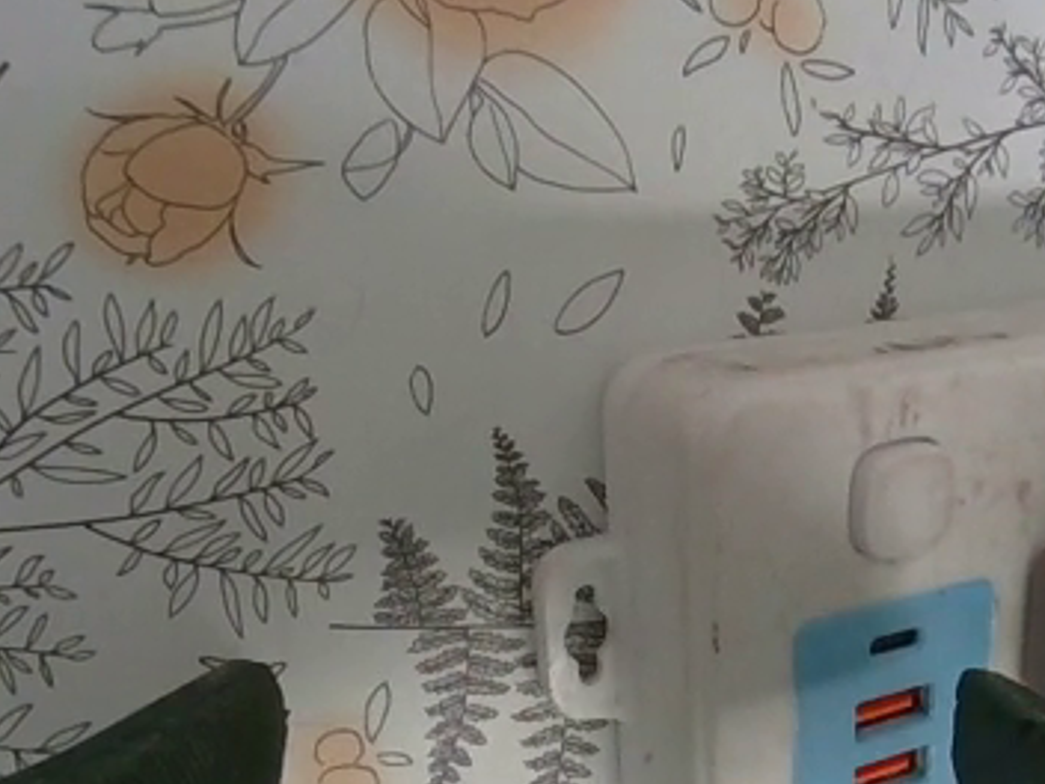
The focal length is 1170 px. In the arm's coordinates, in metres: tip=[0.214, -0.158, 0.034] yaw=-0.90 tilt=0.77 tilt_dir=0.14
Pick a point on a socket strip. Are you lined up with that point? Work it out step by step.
Socket strip: at (764, 574)
Going straight down, the gripper lands at: (549, 643)
Offset right in the image ≈ 0.019 m
Offset up in the image ≈ 0.014 m
Image right, in the arm's axes = (cos(yaw), sin(yaw)) = (cos(-0.90), sin(-0.90)) = (0.622, -0.783)
Image up, in the arm's axes = (-sin(yaw), cos(yaw)) = (0.783, 0.622)
Move = offset right × image right + offset up × image up = 0.019 × (0.622, -0.783) + 0.014 × (0.783, 0.622) = (0.023, -0.006) m
Target = tip + move = (0.214, -0.158) + (0.023, -0.006) = (0.237, -0.164) m
Distance to move = √(0.023² + (-0.006)²) = 0.024 m
Lined up (within 0.02 m)? 0.024 ≥ 0.02, so no
